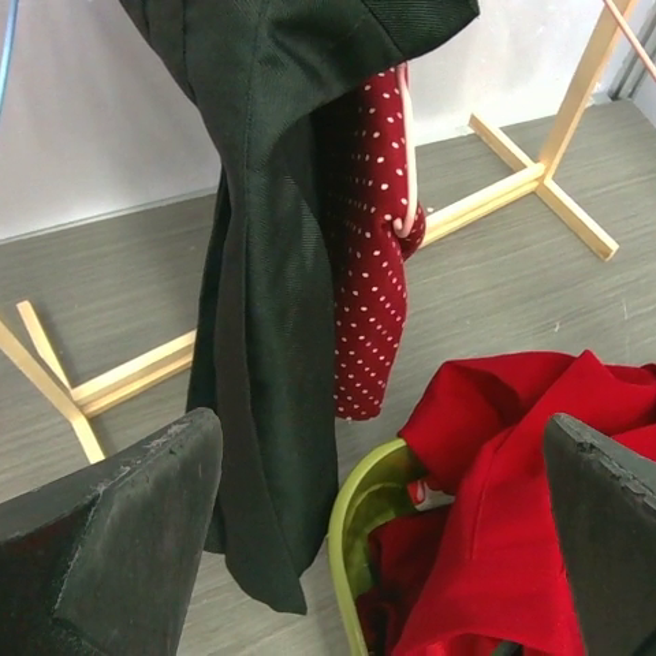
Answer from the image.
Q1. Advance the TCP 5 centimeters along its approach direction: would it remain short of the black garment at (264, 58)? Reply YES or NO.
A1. YES

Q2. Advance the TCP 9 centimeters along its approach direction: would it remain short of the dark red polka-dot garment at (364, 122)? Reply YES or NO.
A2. YES

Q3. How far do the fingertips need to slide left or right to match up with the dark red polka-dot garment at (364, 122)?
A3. For the dark red polka-dot garment at (364, 122): 1.1 centimeters left.

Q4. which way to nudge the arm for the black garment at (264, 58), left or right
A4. Left.

